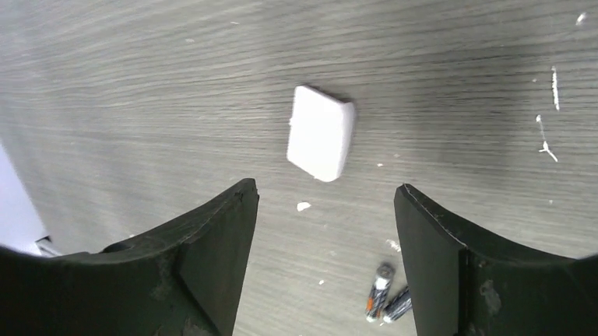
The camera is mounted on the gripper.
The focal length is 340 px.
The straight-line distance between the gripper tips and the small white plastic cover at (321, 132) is 0.047m.
